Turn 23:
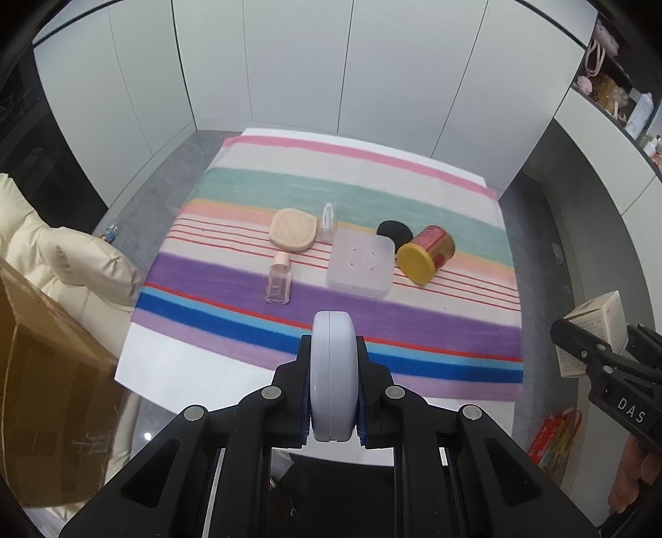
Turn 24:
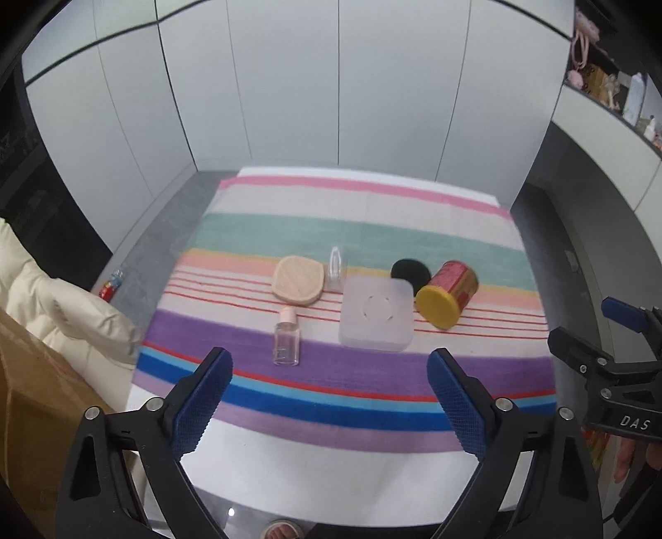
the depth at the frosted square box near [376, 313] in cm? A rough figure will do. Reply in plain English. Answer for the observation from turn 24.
Roughly 27 cm.
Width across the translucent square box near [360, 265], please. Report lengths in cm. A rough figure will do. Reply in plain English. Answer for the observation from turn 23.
That'd be about 8 cm.
